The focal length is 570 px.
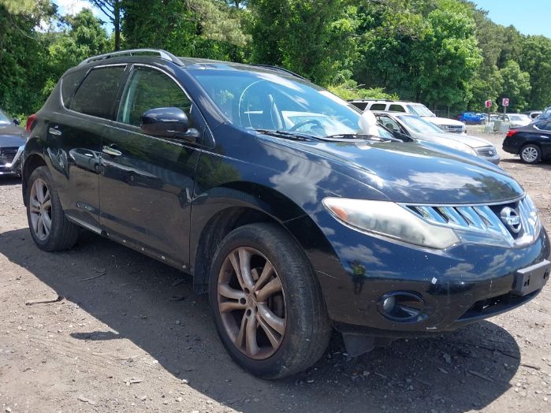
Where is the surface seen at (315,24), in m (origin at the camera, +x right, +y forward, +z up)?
(1.98, 27.97, 8.95)

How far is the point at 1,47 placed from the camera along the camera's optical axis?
23151 mm

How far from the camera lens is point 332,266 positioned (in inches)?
109

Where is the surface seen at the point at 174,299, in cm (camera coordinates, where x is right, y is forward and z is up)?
(-77, 436, -71)

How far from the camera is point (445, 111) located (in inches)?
2322

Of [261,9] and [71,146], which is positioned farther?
[261,9]

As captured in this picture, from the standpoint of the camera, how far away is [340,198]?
9.31 feet

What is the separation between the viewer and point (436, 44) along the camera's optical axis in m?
51.5

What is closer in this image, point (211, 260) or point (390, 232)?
point (390, 232)

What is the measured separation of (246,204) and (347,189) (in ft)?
2.04

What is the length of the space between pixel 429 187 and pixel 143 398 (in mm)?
1843

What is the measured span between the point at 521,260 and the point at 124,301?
2.80 metres

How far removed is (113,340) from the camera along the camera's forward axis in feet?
12.0

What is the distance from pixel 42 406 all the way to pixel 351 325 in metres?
1.60

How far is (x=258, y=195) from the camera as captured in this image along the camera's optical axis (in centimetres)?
312

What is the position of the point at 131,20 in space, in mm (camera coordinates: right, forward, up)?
(-6333, 24849, 8185)

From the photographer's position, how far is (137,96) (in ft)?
14.1

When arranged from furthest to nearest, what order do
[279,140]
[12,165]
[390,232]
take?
[12,165]
[279,140]
[390,232]

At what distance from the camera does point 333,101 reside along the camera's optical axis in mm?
4459

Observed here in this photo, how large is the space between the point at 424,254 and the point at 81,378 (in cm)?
196

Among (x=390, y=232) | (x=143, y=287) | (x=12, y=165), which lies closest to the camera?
(x=390, y=232)

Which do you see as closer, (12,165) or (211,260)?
(211,260)

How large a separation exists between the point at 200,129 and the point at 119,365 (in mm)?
1499
